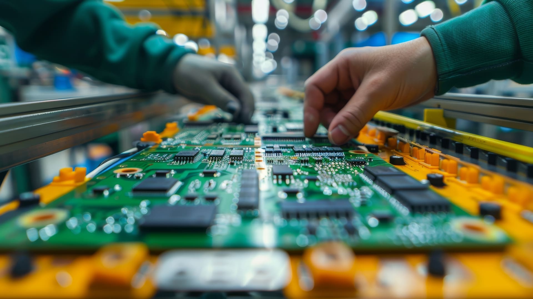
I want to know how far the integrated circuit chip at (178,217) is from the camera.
approximately 164 millimetres

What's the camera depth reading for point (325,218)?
approximately 172 millimetres

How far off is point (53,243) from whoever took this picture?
approximately 152 millimetres

